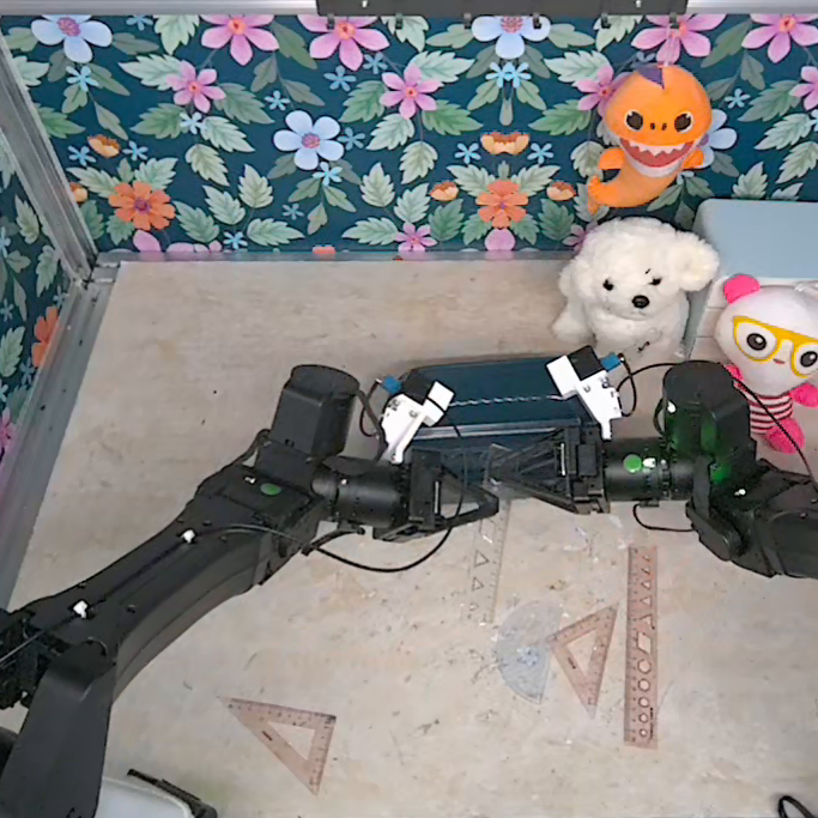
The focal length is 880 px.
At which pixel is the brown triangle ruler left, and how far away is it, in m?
(260, 717), 0.840 m
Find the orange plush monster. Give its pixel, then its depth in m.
(659, 117), 0.987 m
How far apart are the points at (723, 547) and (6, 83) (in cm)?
93.4
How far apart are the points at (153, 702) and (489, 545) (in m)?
0.376
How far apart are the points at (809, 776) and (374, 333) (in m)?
0.684
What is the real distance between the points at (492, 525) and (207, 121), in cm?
63.7
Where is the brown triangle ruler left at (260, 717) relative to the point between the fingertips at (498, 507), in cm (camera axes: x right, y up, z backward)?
-22.6, -21.1, -4.8
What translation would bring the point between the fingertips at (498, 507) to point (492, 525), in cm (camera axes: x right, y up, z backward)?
-0.5, -1.6, 0.0
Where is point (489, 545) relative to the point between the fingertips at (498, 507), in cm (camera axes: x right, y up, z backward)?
-0.9, -3.2, 1.2
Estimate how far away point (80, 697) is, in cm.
43.0
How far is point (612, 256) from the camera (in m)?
0.959
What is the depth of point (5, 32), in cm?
100.5
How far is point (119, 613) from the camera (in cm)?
49.3
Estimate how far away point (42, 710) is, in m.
0.433
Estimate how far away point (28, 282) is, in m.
1.152
